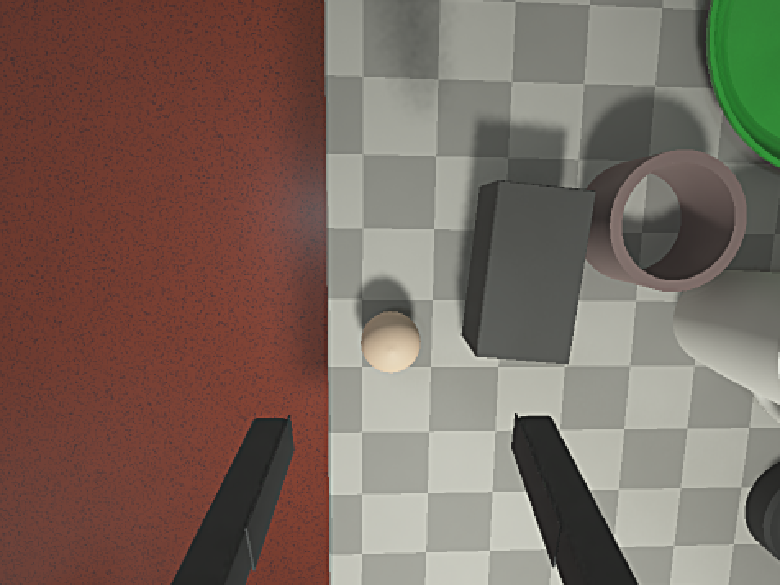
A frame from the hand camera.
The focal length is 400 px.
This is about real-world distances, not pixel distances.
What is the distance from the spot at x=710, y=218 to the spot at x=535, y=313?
~14.6 centimetres.
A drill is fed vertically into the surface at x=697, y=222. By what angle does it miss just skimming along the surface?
~0°.
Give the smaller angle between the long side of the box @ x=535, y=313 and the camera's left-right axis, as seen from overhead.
~84°.
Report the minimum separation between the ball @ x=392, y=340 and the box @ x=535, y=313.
~3.4 centimetres.
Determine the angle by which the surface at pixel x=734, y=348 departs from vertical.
~2°.
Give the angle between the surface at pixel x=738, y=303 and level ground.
~88°.
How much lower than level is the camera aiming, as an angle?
~79°.
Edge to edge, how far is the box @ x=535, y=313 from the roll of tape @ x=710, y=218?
~1.3 centimetres.
